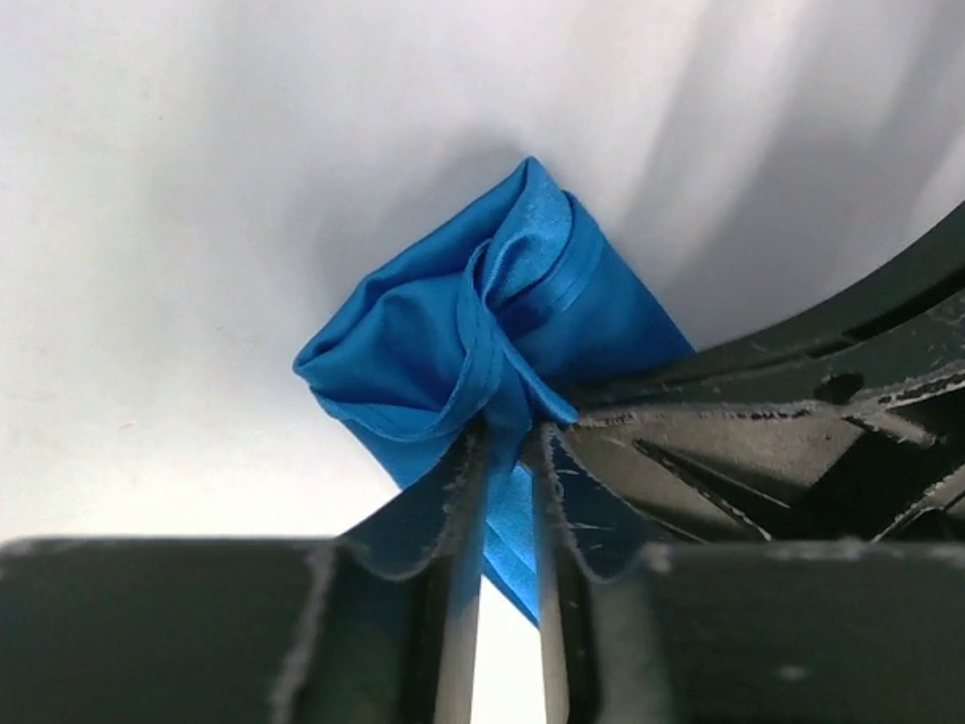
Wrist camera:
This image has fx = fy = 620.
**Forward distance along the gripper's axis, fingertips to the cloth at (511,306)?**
Ignoring sideways offset, the cloth is ahead of the fingertips along the gripper's axis by 15 millimetres.

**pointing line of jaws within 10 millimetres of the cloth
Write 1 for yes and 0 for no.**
0

